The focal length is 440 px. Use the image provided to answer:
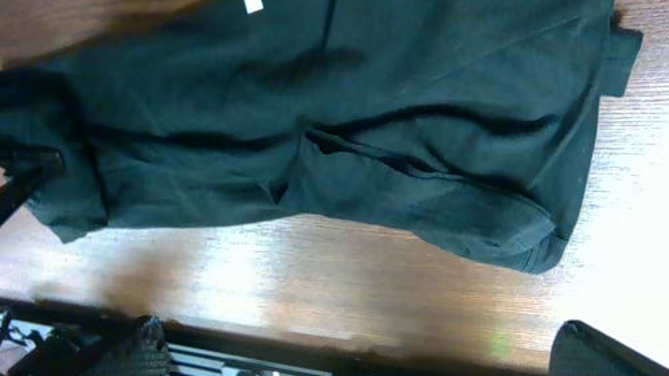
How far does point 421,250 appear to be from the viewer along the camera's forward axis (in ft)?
1.094

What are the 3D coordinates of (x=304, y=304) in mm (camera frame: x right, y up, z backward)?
(-27, -108, -408)

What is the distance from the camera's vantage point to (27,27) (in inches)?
14.69

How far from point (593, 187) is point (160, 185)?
0.329 meters

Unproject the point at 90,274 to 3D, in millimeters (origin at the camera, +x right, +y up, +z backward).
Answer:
(-278, -99, -514)

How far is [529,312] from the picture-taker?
32.3 cm

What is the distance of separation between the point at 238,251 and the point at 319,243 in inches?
3.39

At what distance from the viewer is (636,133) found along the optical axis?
0.789 ft

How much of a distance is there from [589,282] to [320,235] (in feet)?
0.665

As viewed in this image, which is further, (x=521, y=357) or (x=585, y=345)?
(x=521, y=357)

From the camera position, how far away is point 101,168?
38.2cm

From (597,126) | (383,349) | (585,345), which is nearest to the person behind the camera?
(585,345)

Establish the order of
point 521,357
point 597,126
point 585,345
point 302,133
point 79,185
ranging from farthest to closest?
point 79,185 > point 521,357 > point 302,133 > point 597,126 > point 585,345

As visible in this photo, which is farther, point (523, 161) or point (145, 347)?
point (523, 161)

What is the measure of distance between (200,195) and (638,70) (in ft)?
1.043

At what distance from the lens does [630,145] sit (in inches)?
9.63

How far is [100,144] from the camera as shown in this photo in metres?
0.372

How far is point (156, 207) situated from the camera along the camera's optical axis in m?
0.391

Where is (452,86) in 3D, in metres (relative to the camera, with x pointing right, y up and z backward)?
(0.071, 0.061, -0.258)

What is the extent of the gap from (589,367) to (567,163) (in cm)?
20.0

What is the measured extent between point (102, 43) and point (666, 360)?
0.482 m

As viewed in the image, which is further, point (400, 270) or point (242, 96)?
point (400, 270)

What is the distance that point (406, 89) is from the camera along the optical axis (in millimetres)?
267
